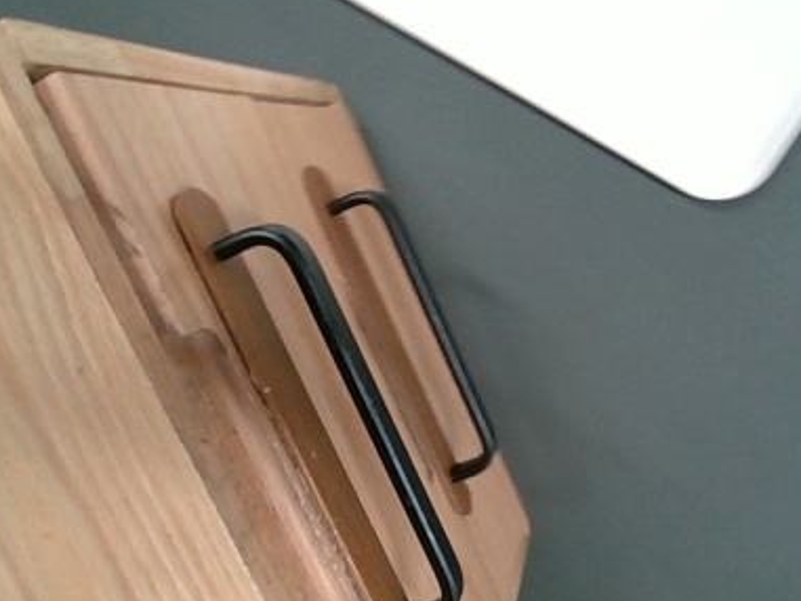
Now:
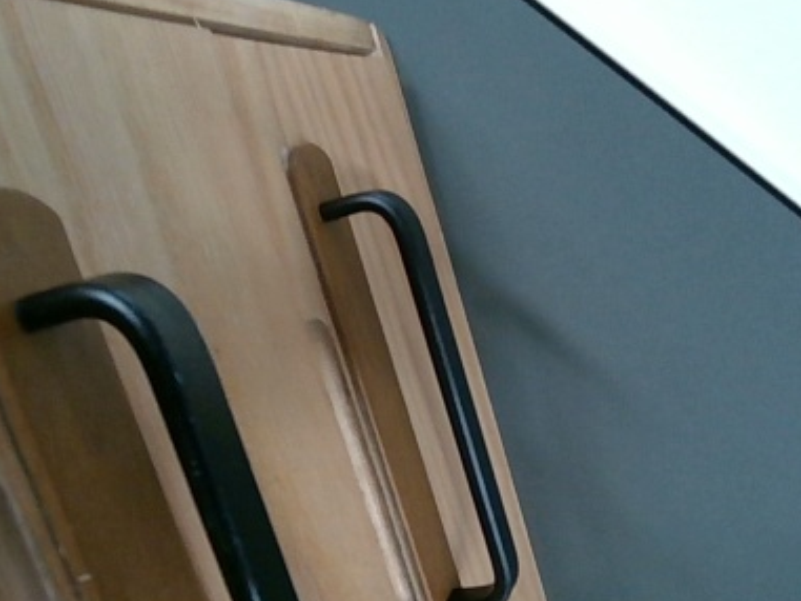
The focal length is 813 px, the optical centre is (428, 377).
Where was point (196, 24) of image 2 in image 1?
[243, 94]
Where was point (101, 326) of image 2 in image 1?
[253, 256]
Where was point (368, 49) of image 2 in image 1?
[333, 101]
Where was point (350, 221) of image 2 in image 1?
[346, 214]
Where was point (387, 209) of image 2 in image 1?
[373, 200]
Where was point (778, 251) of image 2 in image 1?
[642, 204]
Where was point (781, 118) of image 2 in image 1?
[626, 111]
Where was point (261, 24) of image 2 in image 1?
[270, 90]
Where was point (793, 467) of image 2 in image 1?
[680, 359]
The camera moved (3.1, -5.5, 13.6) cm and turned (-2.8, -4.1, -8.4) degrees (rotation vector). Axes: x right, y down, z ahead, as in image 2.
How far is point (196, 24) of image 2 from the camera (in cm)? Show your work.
In image 1: (243, 94)
Lens distortion: small
Without the rotation = (243, 94) rotated by (2.8, 4.1, 8.4) degrees = (346, 32)
Disparity in x = 346 - 196 = 150 px
Pixels from centre = 346 - 428 = -82 px
Depth = (focal length × move right - pixels from centre × move ahead) / disparity = (813 × 3.1 - (-82) × 13.6) / 150 = (2520.3 - (-1115.2)) / 150 = 3635.5 / 150 = 24.2 cm
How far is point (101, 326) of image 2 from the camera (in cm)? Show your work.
In image 1: (253, 256)
Lens distortion: small
Without the rotation = (253, 256) rotated by (2.8, 4.1, 8.4) degrees = (334, 197)
Disparity in x = 334 - 101 = 233 px
Pixels from centre = 334 - 428 = -94 px
Depth = (focal length × move right - pixels from centre × move ahead) / disparity = (813 × 3.1 - (-94) × 13.6) / 233 = (2520.3 - (-1278.4)) / 233 = 3798.7 / 233 = 16.3 cm
